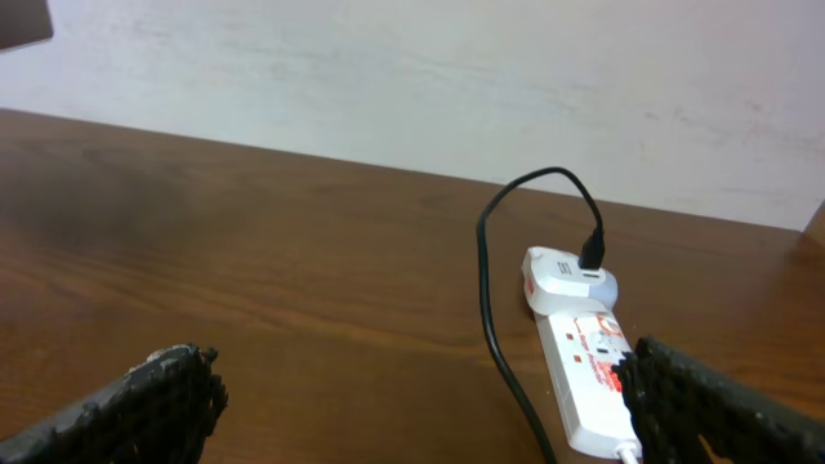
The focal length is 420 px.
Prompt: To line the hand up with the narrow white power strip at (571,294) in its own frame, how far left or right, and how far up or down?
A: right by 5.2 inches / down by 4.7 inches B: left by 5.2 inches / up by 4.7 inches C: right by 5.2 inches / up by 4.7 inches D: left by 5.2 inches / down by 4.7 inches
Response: A

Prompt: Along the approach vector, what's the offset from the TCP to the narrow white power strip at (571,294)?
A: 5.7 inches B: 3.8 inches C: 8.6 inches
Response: C

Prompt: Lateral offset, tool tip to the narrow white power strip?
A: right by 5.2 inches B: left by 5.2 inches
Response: A

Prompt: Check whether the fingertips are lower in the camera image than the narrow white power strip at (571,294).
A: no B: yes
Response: B

